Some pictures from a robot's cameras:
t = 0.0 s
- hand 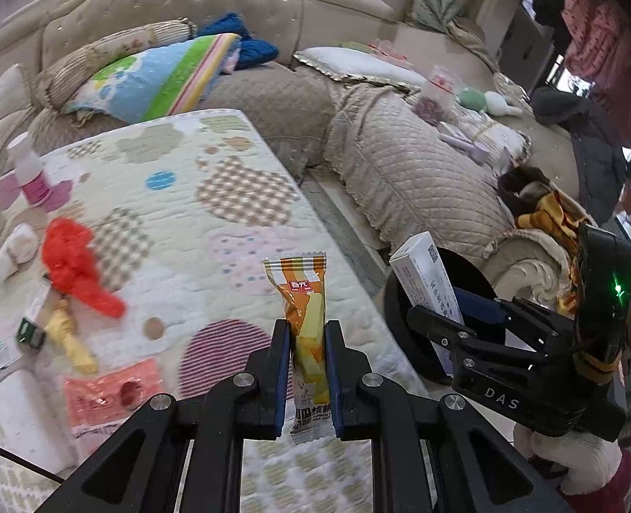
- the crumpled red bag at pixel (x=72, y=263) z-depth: 166 millimetres
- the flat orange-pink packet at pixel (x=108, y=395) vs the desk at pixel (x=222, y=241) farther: The desk
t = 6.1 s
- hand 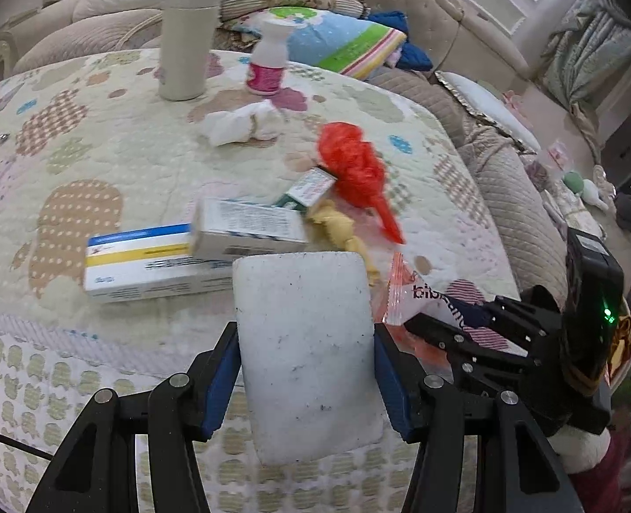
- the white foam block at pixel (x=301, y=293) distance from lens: 107 millimetres
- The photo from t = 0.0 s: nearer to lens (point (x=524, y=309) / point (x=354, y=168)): Point (x=524, y=309)
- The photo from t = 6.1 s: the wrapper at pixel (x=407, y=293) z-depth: 190 millimetres
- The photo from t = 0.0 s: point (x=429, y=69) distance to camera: 1249 millimetres
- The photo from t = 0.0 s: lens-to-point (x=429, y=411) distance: 66 millimetres
